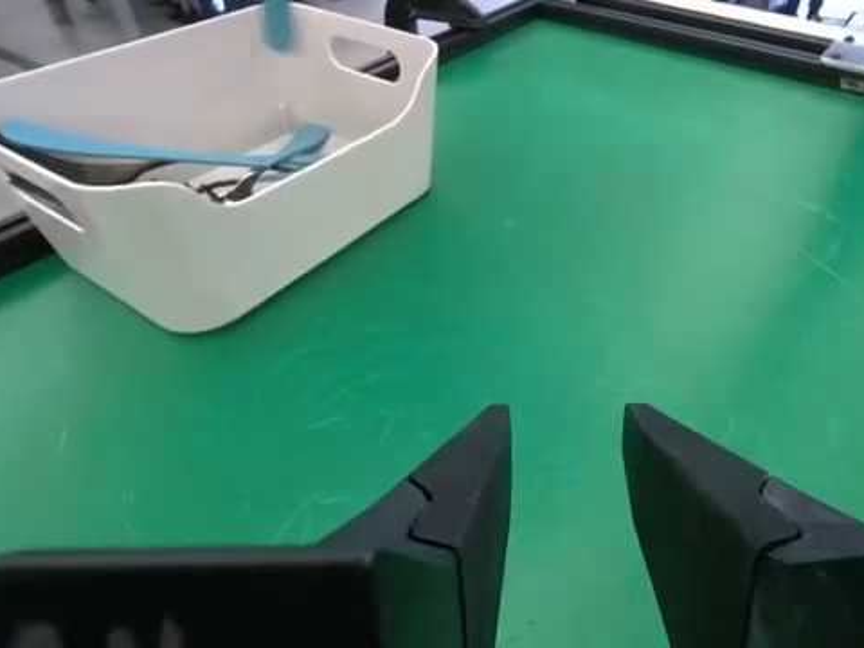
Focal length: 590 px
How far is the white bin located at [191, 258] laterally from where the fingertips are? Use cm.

14.4 cm left

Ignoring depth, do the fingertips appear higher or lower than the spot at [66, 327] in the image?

lower

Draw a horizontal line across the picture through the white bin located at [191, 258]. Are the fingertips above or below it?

below

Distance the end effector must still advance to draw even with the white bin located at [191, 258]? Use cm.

13.8 cm

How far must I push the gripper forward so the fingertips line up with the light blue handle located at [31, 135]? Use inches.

7.2 in

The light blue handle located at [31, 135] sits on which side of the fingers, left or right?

left

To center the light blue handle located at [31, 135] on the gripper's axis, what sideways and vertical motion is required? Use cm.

23.5 cm left, then 4.9 cm up

